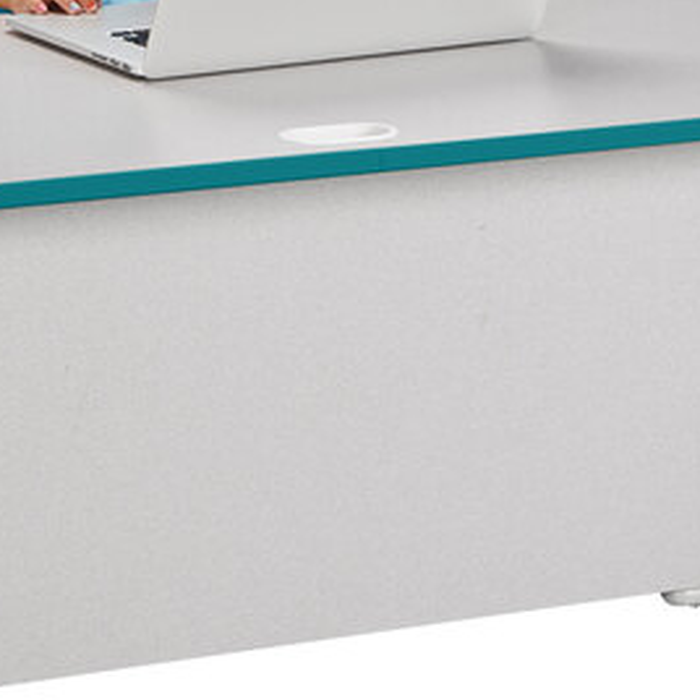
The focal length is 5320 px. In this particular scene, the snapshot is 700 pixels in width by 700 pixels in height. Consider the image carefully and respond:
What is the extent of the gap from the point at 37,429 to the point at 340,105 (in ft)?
1.93

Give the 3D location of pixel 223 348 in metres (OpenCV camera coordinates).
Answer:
(-0.15, 0.00, 6.22)

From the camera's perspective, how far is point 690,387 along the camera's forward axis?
6618 millimetres

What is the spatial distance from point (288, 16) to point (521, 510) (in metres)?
0.68

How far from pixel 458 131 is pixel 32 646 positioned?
78cm

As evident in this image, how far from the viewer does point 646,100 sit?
6.47 m

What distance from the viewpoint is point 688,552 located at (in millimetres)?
6696

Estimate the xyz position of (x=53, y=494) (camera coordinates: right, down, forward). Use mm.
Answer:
(-343, 168, 6162)

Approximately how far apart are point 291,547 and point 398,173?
0.47 metres

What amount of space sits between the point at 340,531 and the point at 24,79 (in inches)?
27.6

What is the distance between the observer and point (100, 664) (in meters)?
6.28

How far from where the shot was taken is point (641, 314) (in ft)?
21.4

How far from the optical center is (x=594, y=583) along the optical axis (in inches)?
261

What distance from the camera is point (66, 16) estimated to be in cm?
703

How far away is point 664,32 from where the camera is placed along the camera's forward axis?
701 centimetres

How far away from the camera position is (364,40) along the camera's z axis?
6.72m

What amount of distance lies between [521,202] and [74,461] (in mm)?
643

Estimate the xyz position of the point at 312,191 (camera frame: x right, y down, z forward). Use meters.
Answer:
(-0.04, -0.18, 6.21)
